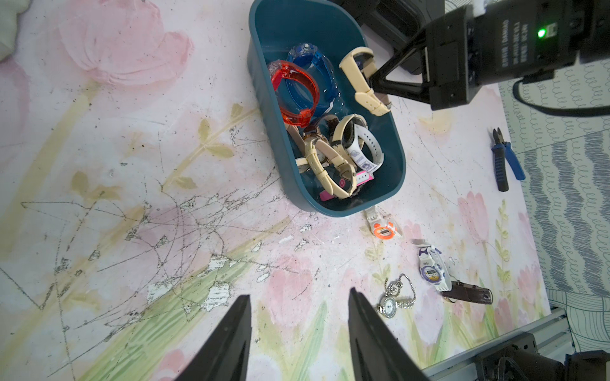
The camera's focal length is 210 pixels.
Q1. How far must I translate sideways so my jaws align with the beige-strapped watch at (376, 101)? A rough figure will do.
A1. Should be 9 cm to the right.

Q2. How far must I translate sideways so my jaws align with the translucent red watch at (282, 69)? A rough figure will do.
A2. Should be 2 cm to the left.

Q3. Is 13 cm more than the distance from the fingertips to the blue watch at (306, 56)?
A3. Nope.

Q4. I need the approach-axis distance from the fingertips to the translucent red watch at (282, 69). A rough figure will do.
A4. Looks like 23 cm.

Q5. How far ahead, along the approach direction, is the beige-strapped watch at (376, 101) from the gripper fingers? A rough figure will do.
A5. The beige-strapped watch at (376, 101): 19 cm.

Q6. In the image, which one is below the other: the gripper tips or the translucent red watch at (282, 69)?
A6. The gripper tips appear below the translucent red watch at (282, 69) in the image.

